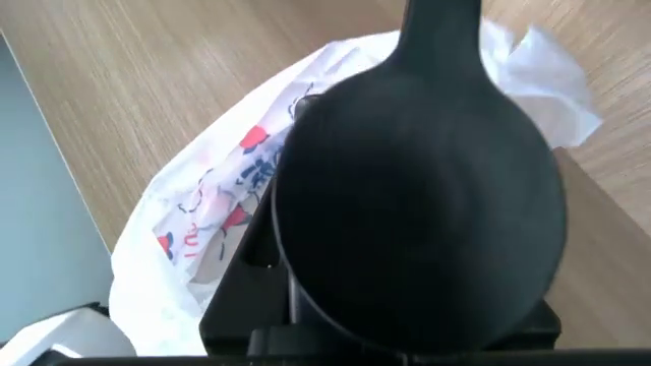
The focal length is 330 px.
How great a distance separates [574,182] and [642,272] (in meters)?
0.11

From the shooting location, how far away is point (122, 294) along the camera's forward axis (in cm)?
21.4

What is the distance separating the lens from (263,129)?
31.7 cm

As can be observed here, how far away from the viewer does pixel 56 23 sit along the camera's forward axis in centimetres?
39.9

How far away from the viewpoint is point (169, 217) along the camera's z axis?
0.28 meters

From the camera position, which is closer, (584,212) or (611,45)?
(611,45)

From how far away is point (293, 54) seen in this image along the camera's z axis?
1.340ft

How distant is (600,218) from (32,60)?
672mm

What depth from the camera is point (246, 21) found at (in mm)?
421

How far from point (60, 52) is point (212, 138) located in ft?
0.90

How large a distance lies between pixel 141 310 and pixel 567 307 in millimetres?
392

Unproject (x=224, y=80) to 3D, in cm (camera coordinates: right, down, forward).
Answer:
(-11.8, -11.8, 38.9)

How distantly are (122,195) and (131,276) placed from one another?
140 millimetres

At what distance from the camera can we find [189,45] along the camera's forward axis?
1.321ft

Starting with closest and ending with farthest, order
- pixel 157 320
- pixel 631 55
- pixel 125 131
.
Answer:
1. pixel 157 320
2. pixel 631 55
3. pixel 125 131

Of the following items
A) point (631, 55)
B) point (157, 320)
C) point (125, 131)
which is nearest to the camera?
point (157, 320)

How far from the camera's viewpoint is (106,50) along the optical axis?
1.285 feet

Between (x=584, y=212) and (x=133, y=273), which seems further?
(x=584, y=212)

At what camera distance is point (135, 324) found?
0.21 metres

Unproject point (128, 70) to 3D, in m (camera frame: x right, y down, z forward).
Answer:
(-0.228, -0.129, 0.385)

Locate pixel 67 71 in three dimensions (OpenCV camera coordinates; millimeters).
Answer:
(-296, -126, 379)

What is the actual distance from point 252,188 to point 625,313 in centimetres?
40.7
